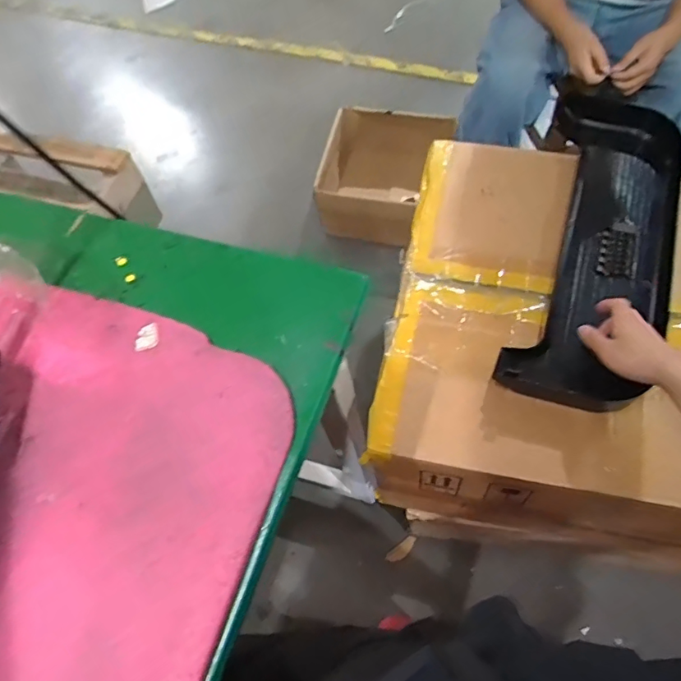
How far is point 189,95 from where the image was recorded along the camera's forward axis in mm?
1967

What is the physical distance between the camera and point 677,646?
0.893 m

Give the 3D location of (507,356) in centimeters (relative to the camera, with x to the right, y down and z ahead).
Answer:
(21.2, 2.2, 64.8)

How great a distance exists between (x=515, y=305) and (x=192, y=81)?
166.7cm

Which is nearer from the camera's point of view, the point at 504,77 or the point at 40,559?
the point at 40,559

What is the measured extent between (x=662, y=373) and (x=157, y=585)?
0.486 m

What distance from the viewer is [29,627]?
1.072ft

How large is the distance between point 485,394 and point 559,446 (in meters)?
0.106

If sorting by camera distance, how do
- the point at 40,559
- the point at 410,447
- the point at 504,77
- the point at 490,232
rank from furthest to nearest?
the point at 504,77
the point at 490,232
the point at 410,447
the point at 40,559

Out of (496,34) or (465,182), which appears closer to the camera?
(465,182)

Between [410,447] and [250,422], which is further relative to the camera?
[410,447]

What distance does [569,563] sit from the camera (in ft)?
3.147

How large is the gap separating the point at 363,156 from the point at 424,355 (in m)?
1.033

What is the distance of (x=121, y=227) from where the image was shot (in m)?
0.489

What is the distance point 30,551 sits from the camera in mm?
348

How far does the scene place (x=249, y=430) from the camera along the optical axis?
1.219 ft

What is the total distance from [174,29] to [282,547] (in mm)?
1849

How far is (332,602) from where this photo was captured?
1.063 m

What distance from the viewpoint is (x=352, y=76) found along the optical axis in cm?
179.5

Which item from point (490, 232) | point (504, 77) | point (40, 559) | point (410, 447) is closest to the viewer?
point (40, 559)

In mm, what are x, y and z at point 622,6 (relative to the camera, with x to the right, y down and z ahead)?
(564, -661, 1062)

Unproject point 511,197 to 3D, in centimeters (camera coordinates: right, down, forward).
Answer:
(25.5, -21.0, 77.7)

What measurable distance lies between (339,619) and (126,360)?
876mm
